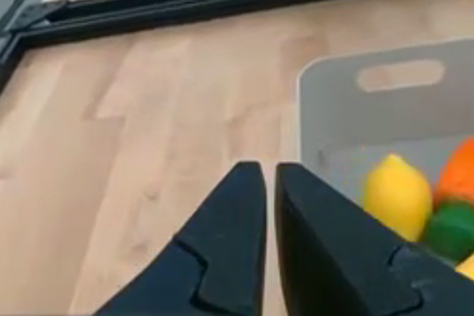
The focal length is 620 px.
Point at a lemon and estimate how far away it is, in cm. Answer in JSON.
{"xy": [395, 204], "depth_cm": 36.6}
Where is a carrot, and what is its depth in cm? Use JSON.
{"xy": [471, 176], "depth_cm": 37.6}
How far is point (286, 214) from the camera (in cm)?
9.3
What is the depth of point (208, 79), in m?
0.589
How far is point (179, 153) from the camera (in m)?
0.508
